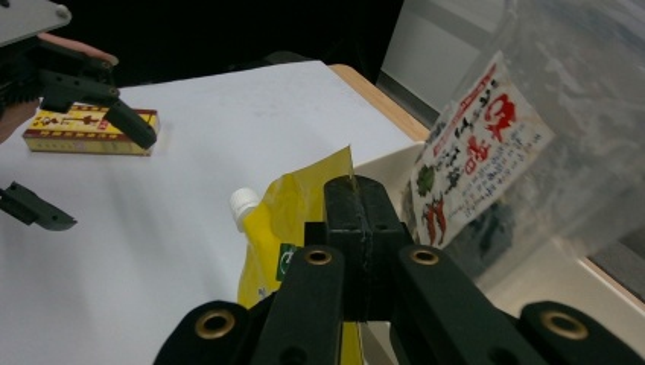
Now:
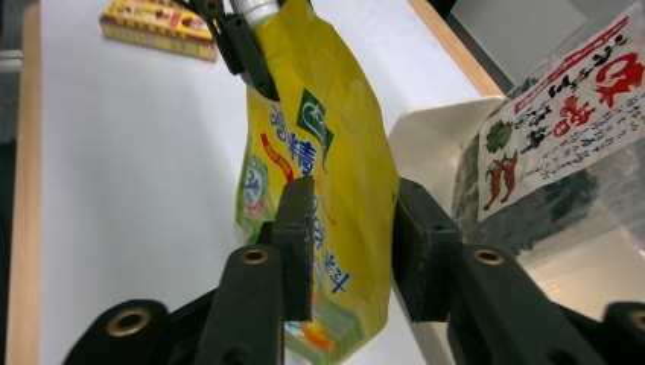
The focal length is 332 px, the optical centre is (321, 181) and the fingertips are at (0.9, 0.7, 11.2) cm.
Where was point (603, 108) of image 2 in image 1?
[495, 144]
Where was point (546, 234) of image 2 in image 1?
[480, 271]
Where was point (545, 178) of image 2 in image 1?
[468, 215]
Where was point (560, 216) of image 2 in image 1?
[486, 251]
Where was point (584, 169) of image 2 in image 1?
[497, 201]
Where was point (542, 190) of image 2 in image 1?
[468, 228]
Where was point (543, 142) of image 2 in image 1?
[459, 180]
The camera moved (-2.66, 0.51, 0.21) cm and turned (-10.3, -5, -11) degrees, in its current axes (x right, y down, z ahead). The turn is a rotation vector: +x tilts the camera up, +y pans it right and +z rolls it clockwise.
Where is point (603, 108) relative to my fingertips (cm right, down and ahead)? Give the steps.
In image 1: (495, 144)
Lens distortion: small
Without the rotation = (495, 144) rotated by (10.3, 5, 11) degrees = (550, 119)
Disparity in x = 550 - 603 = -53 px
Pixels from centre = 550 - 321 = 229 px
Depth = (focal length · move right - pixels from centre · move ahead) / disparity = (332 · (-2.66) - 229 · 0.21) / (-53) = (-883.12 - 48.09) / (-53) = -931.21 / (-53) = 17.6 cm
Right of the camera ≈ 15.1 cm
Down from the camera ≈ -3.9 cm
From the fingertips = (right, down, depth) - fingertips = (15.1, -3.9, 17.6) - (0.9, 0.7, 11.2) = (14.2, -4.6, 6.4) cm
Would closing now pinch that exact spot? no
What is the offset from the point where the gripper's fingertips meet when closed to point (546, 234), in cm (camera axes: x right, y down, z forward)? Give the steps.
In image 1: (480, 271)
Lens distortion: small
Without the rotation = (480, 271) rotated by (10.3, 5, 11) degrees = (495, 243)
Disparity in x = 495 - 546 = -51 px
Pixels from centre = 495 - 321 = 174 px
Depth = (focal length · move right - pixels from centre · move ahead) / disparity = (332 · (-2.66) - 174 · 0.21) / (-51) = (-883.12 - 36.54) / (-51) = -919.66 / (-51) = 18.0 cm
Right of the camera = (x - centre x) · depth / focal length = (546 - 321) · 18.0 / 332 = 12.2 cm
Down from the camera = (y - centre y) · depth / focal length = (234 - 181) · 18.0 / 332 = 2.9 cm
From the fingertips = (right, down, depth) - fingertips = (12.2, 2.9, 18.0) - (0.9, 0.7, 11.2) = (11.3, 2.2, 6.8) cm
Would closing now pinch that exact spot? no
